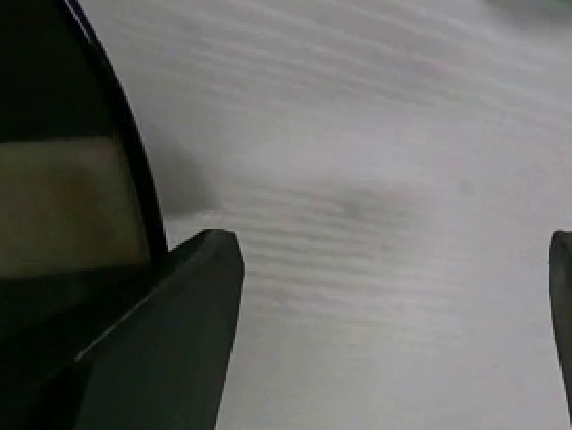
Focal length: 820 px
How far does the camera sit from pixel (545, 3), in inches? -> approx. 6.3 in
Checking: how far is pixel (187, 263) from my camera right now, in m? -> approx. 0.128 m
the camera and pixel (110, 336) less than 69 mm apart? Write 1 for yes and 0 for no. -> 0
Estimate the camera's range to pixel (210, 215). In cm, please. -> approx. 16.0 cm
